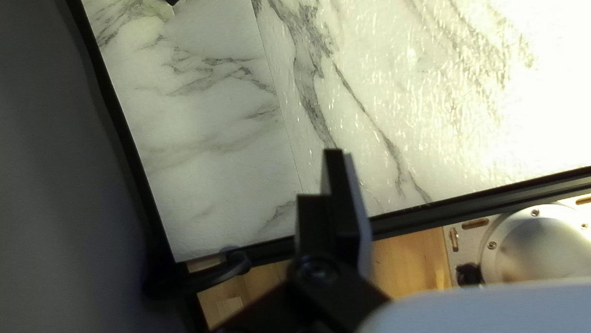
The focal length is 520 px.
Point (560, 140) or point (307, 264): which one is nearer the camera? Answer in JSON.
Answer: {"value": "point (307, 264)"}
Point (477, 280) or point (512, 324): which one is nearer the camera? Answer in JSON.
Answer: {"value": "point (512, 324)"}
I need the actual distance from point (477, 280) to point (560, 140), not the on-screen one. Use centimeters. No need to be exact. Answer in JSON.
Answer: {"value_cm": 17}
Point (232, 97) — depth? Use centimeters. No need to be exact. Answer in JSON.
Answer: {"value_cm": 53}
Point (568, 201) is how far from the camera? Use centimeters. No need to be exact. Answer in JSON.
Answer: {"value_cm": 57}
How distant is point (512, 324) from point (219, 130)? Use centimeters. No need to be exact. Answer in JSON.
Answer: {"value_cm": 48}
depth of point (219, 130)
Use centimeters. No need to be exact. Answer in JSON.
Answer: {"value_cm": 54}
